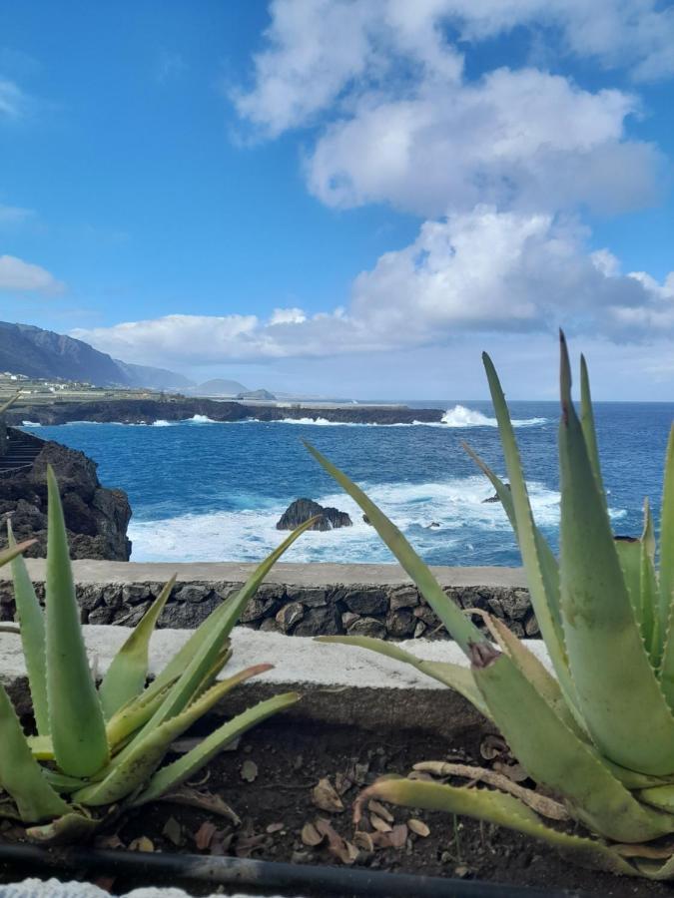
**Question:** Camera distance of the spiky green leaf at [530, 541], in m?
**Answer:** 0.958 metres

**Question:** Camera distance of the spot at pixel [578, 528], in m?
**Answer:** 0.902 metres

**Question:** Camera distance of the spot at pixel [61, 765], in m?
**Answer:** 0.960 metres

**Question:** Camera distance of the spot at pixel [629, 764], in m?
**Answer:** 0.933 metres

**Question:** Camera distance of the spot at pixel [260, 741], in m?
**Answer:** 1.004 metres

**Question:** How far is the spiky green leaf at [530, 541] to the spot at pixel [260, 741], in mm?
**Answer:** 387 millimetres

